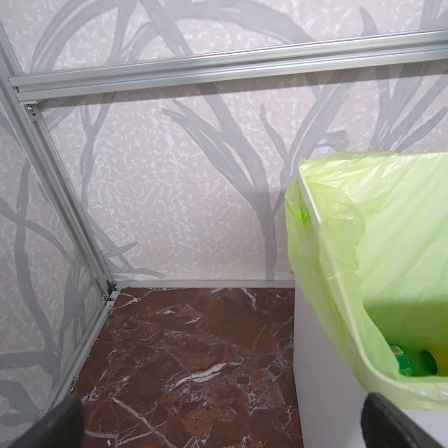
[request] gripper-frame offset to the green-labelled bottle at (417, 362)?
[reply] 27.9 cm right, 22.6 cm down, 22.8 cm forward
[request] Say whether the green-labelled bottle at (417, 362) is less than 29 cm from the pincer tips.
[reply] nope
